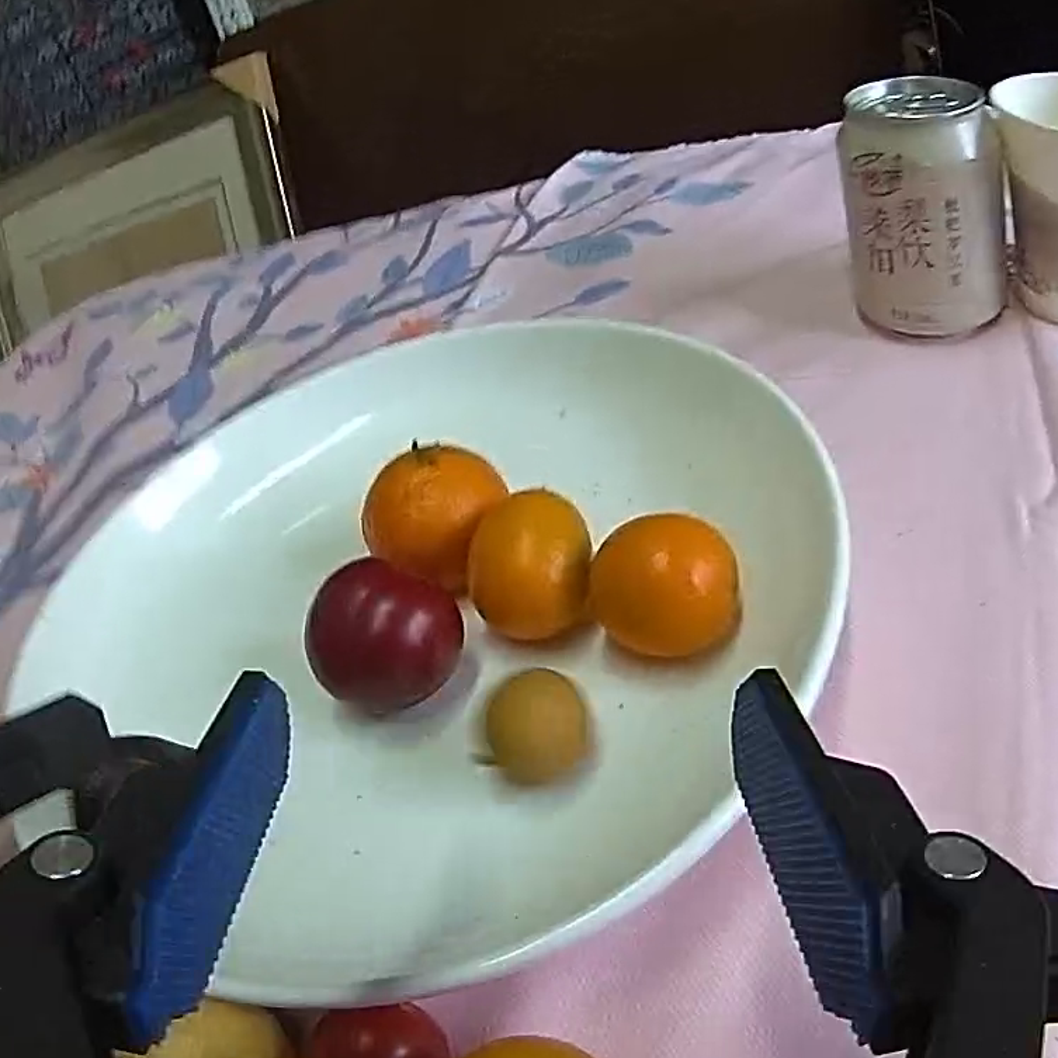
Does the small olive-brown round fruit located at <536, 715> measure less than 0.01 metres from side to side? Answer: no
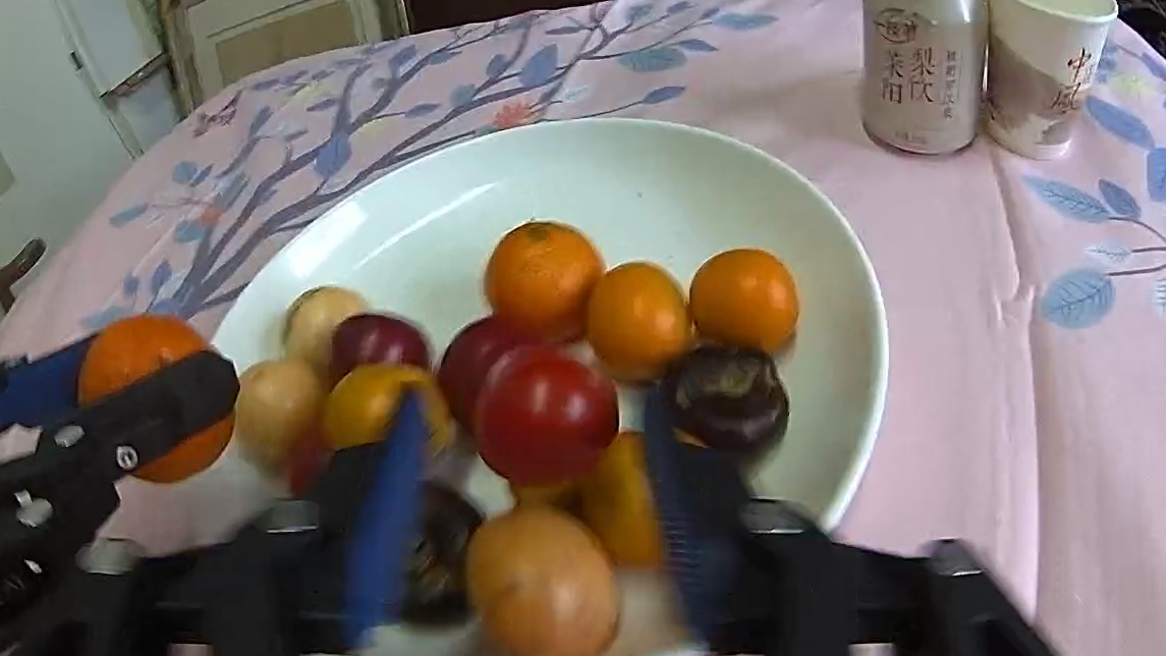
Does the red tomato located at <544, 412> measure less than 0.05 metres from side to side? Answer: yes
